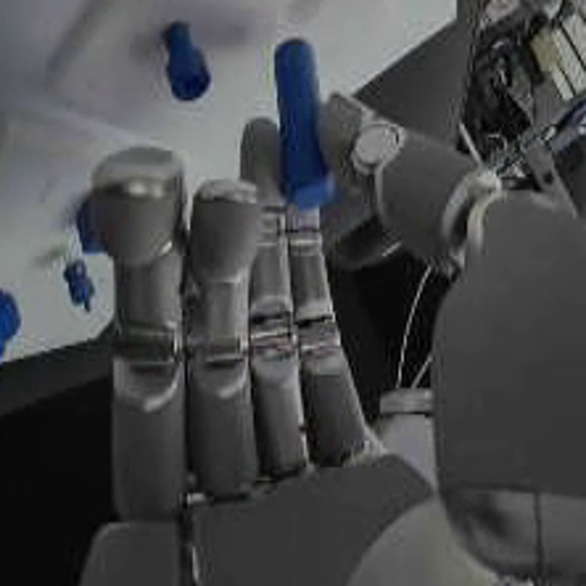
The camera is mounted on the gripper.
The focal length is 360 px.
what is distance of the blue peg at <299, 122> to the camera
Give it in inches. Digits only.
4.6
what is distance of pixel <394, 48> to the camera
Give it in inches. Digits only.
7.7
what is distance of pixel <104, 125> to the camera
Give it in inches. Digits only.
5.2
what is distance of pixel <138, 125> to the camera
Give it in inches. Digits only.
5.7
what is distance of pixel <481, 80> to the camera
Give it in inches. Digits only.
41.0
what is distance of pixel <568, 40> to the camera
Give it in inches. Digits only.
69.6
